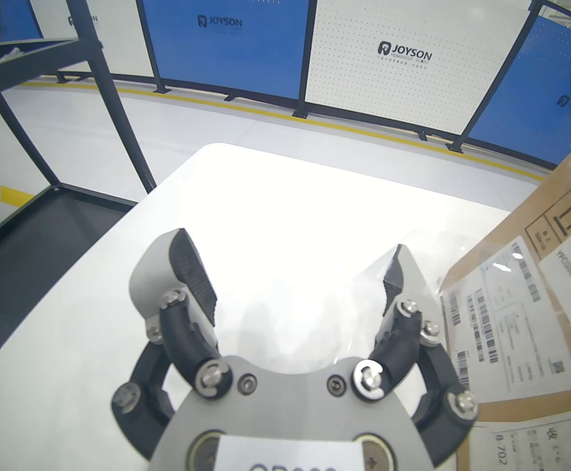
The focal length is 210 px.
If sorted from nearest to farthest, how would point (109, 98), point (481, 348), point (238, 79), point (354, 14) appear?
point (481, 348) → point (109, 98) → point (354, 14) → point (238, 79)

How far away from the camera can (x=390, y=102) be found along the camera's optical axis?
179.7cm

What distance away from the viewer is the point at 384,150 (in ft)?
5.711

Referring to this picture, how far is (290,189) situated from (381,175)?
1.396 meters

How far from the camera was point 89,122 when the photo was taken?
5.151 ft

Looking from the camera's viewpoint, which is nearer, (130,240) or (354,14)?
(130,240)

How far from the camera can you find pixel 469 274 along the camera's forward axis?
0.604 ft

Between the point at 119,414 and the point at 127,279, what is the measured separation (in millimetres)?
171

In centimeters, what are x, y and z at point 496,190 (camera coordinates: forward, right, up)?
(153.8, 157.0, 34.4)

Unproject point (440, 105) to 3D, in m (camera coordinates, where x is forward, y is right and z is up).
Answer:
(1.706, 1.249, 1.098)

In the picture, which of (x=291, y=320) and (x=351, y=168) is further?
(x=351, y=168)

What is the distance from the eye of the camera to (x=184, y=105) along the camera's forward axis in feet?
6.277

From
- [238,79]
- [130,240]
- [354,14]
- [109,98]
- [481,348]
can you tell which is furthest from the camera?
[238,79]

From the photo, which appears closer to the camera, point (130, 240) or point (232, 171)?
point (130, 240)

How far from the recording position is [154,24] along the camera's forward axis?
5.570 feet

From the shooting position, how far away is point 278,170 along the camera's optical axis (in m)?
0.333

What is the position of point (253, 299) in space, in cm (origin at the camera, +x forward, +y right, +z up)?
(19.9, -3.5, -6.0)

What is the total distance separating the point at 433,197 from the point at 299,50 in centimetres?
197.4

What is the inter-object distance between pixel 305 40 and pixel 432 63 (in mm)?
999

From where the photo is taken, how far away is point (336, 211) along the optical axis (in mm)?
285

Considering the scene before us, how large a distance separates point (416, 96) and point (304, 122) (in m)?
0.954

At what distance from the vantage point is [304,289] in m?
0.210

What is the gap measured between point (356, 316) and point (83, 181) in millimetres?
1614
